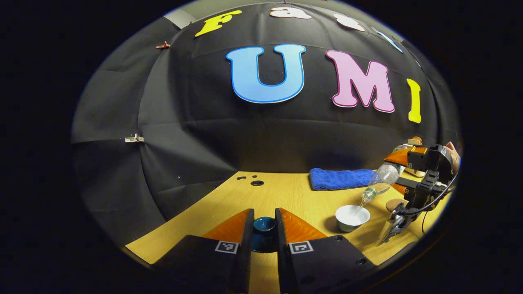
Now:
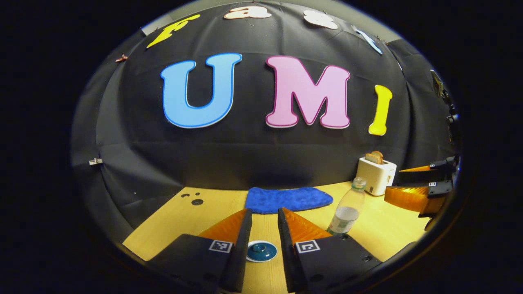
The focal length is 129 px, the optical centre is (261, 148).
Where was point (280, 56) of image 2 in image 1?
[335, 50]
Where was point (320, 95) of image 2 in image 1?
[370, 83]
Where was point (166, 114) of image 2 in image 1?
[235, 91]
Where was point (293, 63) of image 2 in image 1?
[346, 56]
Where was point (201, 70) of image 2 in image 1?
[270, 56]
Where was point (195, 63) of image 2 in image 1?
[263, 49]
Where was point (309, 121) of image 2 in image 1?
[366, 104]
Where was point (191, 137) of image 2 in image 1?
[262, 113]
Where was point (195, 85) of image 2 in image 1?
[265, 67]
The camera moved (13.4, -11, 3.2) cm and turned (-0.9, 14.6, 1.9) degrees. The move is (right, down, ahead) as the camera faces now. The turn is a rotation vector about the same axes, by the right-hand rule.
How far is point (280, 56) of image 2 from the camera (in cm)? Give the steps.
Match in image 1: (335, 50)
Lens distortion: too large to triangulate
Depth ≈ 33.7 cm
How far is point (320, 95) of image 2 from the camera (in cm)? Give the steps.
Match in image 1: (370, 83)
Lens distortion: too large to triangulate
Depth ≈ 38.1 cm
